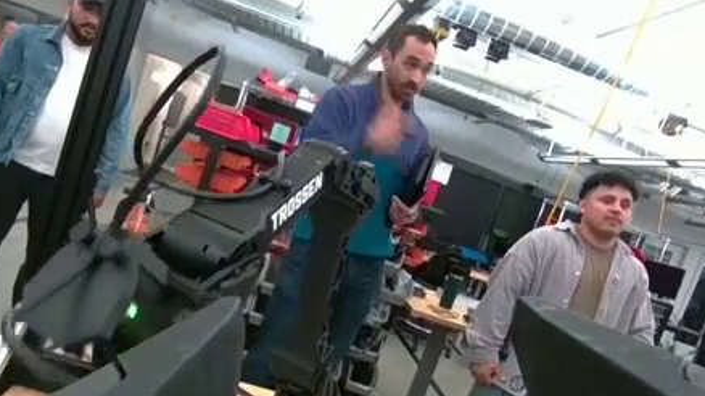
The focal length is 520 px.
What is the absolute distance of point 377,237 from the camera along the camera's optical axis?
162.5 centimetres

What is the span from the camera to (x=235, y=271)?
1.255 ft

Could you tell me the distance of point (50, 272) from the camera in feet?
0.96

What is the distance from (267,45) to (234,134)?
2.51m

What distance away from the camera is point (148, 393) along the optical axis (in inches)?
2.43

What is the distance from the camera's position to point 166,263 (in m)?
0.37

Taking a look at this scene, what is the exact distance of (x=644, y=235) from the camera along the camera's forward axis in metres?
5.09

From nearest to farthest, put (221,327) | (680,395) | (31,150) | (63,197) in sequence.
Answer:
(680,395) < (221,327) < (63,197) < (31,150)

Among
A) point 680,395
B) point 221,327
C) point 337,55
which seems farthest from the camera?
point 337,55

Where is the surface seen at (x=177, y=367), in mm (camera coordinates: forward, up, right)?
(69, -24, -24)

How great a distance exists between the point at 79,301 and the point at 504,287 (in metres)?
1.74

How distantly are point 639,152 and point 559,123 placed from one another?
31.94 inches

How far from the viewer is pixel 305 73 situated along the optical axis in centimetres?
502.0

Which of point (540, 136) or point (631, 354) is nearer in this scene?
point (631, 354)

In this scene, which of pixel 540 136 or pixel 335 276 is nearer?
pixel 335 276

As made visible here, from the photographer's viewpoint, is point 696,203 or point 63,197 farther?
point 696,203

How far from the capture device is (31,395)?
0.61 m

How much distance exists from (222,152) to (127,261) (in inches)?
97.34

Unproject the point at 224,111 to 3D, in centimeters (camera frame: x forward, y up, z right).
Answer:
(276.0, 45.7, -68.9)

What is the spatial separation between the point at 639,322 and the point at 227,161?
1.99 meters

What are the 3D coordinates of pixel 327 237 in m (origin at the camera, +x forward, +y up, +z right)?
(0.628, -0.049, -0.032)

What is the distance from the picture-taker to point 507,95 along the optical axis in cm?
508.4

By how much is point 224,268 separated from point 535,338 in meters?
0.31
